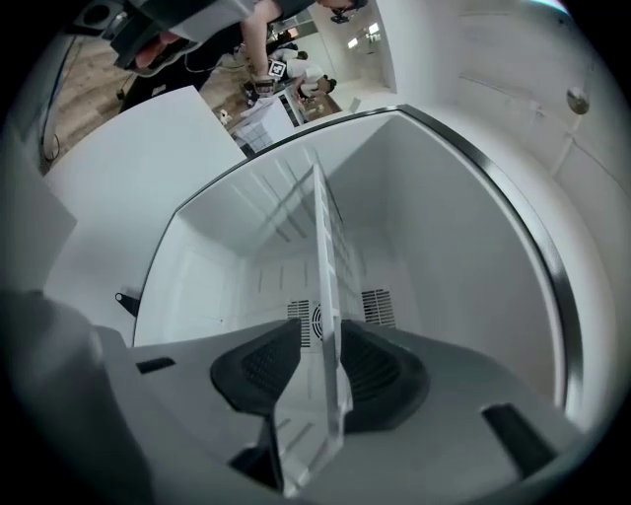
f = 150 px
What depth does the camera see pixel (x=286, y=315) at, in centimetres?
Somewhere near 27.8 cm.

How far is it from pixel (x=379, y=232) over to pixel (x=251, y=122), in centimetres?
Roughly 107.7 cm in a straight line.

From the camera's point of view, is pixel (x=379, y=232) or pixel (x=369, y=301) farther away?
Probably pixel (x=379, y=232).

